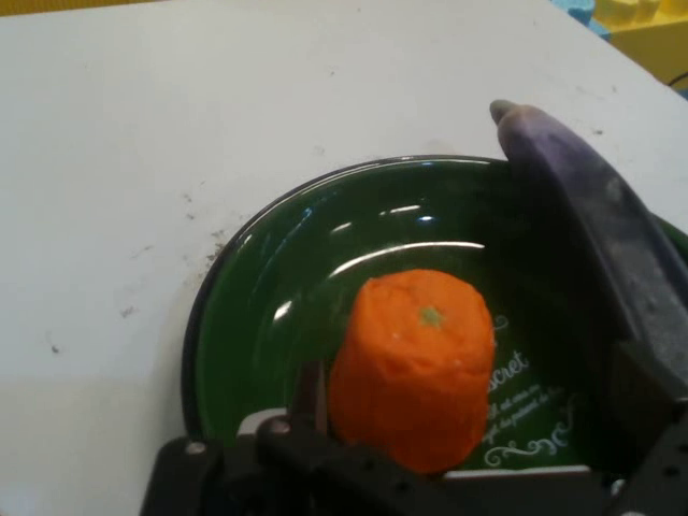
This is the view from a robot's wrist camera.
I need to know which is nearer the camera, the point at column 246, row 258 or the point at column 642, row 122. -> point at column 246, row 258
Depth reading at the point at column 20, row 456 in m? Leave out the unit. -> 0.221
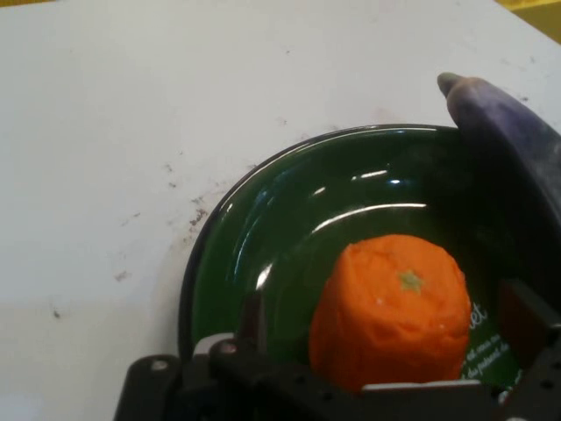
I need to know which is nearer the camera, the green plate @ column 219, row 263 or the orange @ column 390, row 310. -> orange
Depth reading at the point at column 191, row 110 in m? Leave out the unit. -> 0.333
